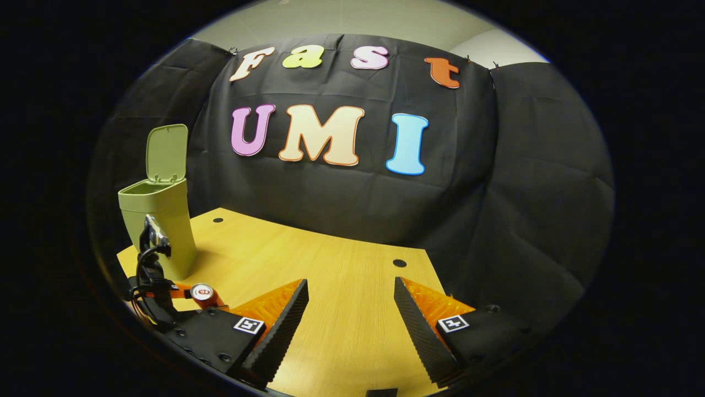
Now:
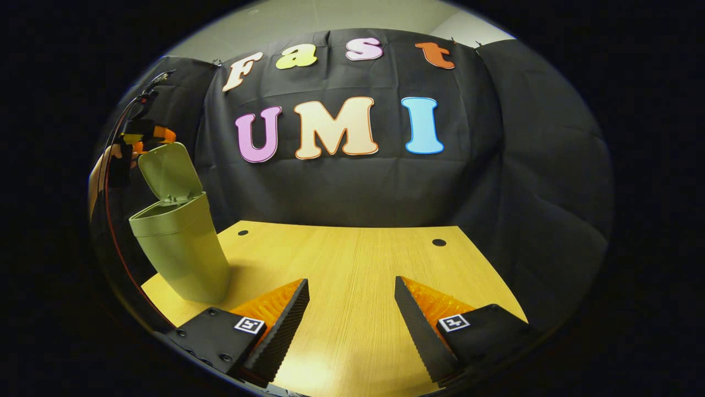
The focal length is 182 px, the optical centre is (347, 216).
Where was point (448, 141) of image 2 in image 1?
[430, 165]
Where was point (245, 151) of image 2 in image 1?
[235, 142]
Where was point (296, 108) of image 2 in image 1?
[289, 109]
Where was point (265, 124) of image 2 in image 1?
[258, 120]
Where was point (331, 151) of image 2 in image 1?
[313, 157]
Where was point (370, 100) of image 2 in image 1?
[361, 111]
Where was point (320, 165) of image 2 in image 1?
[300, 169]
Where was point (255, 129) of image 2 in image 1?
[248, 123]
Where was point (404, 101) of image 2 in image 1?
[395, 117]
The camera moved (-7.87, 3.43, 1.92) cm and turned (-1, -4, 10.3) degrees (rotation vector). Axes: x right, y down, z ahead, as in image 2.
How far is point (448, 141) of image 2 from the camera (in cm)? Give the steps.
In image 1: (430, 165)
Lens distortion: too large to triangulate
Depth ~ 60.2 cm
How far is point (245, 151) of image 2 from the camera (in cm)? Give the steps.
In image 1: (235, 142)
Lens distortion: too large to triangulate
Depth ~ 73.5 cm
